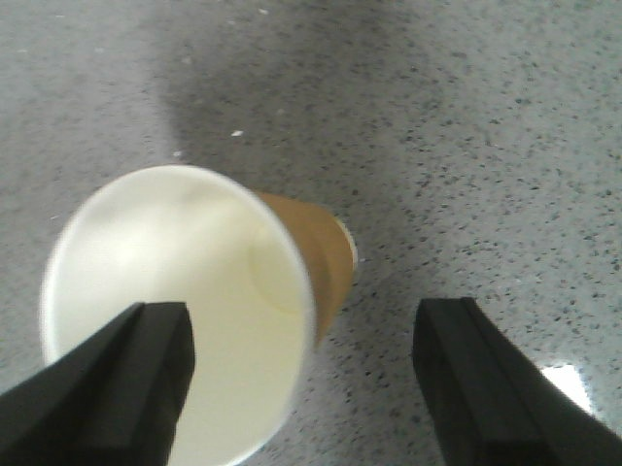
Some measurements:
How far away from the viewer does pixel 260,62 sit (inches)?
10.5 inches
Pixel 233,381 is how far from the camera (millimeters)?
173 millimeters
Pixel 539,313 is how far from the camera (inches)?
8.8 inches
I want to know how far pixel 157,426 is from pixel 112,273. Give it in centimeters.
10.0 centimeters
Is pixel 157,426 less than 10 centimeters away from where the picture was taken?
yes
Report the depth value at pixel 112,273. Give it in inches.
6.8 inches
